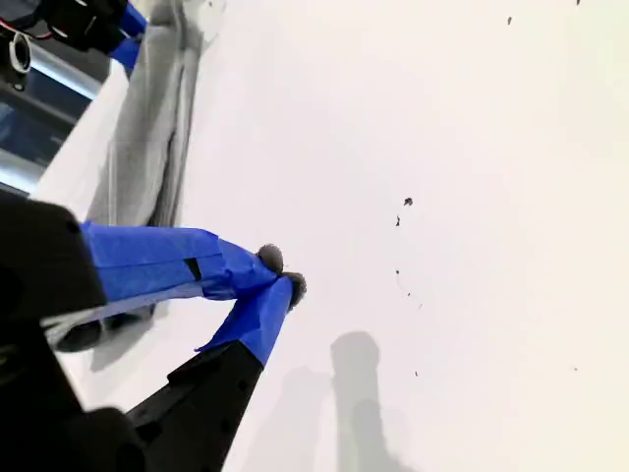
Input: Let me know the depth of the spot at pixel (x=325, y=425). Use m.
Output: Depth: 0.164 meters.
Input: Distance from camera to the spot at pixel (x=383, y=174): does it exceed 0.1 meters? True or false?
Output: true
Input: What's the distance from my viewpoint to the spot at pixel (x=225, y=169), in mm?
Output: Somewhere near 298 millimeters.
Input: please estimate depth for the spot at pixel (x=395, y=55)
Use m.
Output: Depth: 0.223 meters.
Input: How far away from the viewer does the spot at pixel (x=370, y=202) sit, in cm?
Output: I'd say 19.4 centimeters.
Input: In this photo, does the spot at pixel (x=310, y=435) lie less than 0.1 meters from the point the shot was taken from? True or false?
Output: false
